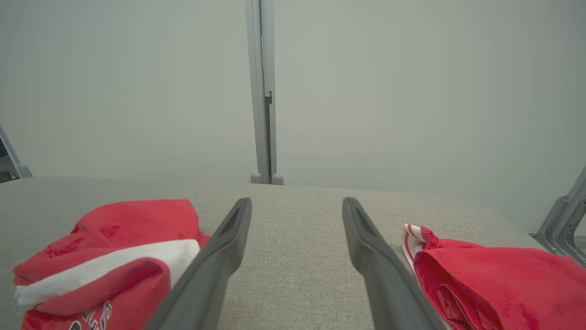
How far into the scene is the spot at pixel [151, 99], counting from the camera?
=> Approximately 0.683 m.
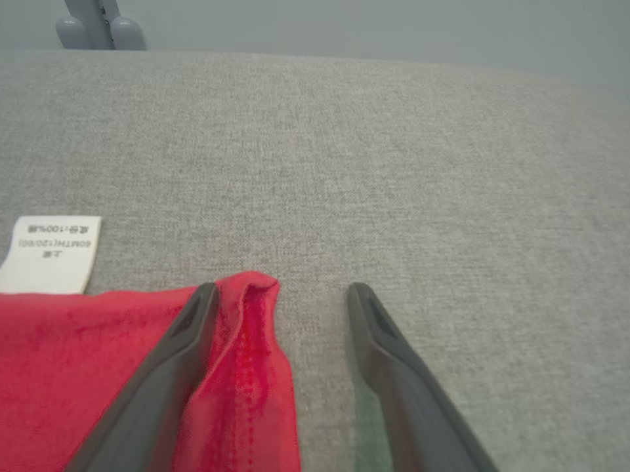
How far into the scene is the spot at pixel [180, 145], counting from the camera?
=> Approximately 0.129 m.
